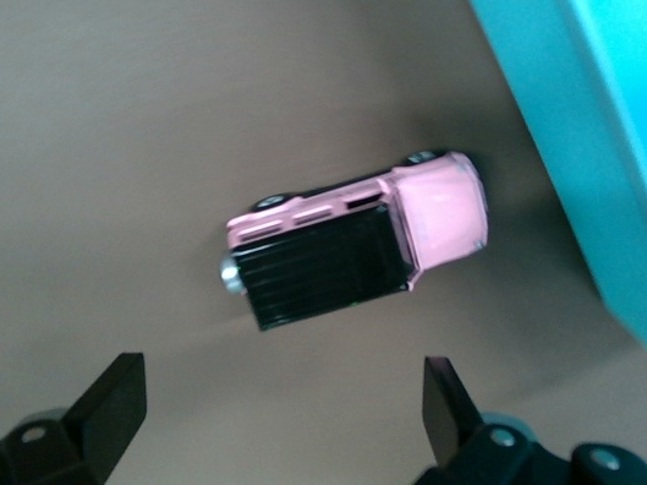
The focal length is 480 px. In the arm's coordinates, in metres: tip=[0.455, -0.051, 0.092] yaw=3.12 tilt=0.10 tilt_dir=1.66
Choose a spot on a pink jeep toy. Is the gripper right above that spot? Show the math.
Pink jeep toy: at (321, 251)
Where the gripper would land: (293, 299)
Error right in the picture ≈ 0.013 m
Error up in the picture ≈ 0.023 m
Picture right, in the arm's axes = (cos(yaw), sin(yaw)) = (cos(3.12), sin(3.12)) = (-1.000, 0.022)
Picture up, in the arm's axes = (-sin(yaw), cos(yaw)) = (-0.022, -1.000)
Move = error right × picture right + error up × picture up = 0.013 × (-1.000, 0.022) + 0.023 × (-0.022, -1.000) = (-0.014, -0.023) m
Target = tip + move = (0.455, -0.051) + (-0.014, -0.023) = (0.441, -0.074) m
Distance to move = √((-0.014)² + (-0.023)²) = 0.027 m
Lined up (within 0.02 m)? 0.027 ≥ 0.02, so no
